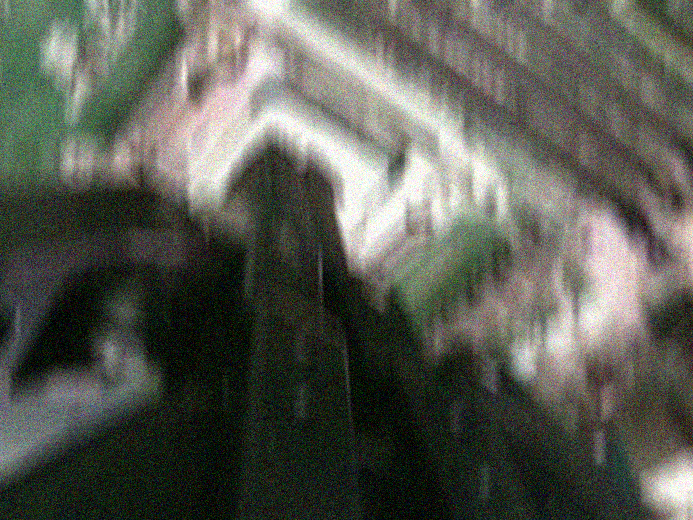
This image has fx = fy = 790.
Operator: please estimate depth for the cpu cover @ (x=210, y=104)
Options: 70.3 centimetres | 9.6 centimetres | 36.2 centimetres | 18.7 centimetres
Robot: 18.7 centimetres
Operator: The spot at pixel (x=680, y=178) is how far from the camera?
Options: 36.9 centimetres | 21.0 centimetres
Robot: 21.0 centimetres
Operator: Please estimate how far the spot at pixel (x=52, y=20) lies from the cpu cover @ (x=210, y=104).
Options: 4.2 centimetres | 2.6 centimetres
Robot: 4.2 centimetres
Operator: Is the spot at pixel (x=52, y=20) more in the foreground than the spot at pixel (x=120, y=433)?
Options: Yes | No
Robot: No
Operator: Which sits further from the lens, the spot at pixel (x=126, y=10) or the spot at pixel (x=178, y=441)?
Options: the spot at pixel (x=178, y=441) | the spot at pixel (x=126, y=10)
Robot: the spot at pixel (x=126, y=10)
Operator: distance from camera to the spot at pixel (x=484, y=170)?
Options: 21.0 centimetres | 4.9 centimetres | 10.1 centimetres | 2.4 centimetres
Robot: 21.0 centimetres
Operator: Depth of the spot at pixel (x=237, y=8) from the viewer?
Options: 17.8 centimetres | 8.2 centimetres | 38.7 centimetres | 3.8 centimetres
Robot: 17.8 centimetres
